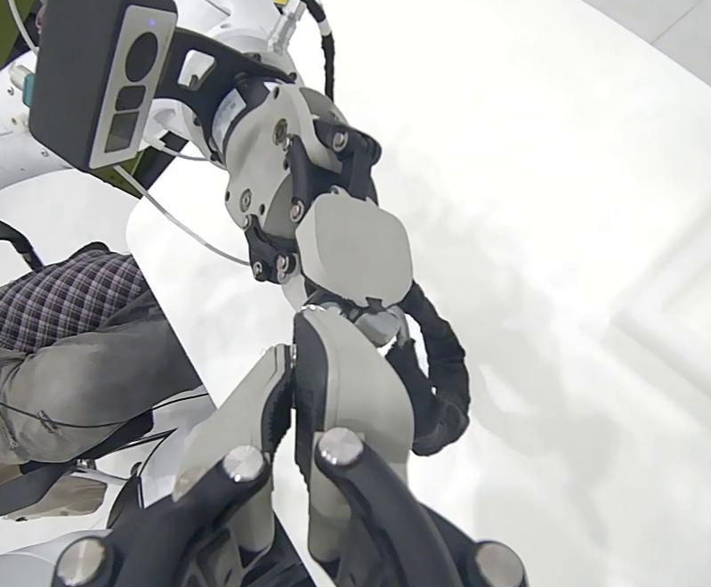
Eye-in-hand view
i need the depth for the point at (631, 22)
105.3 centimetres
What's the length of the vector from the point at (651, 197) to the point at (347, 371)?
43.2 centimetres
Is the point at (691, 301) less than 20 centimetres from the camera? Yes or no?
No
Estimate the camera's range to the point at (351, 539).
7.6 centimetres
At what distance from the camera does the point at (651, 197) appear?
41.4 centimetres
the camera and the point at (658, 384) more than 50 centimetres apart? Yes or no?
No
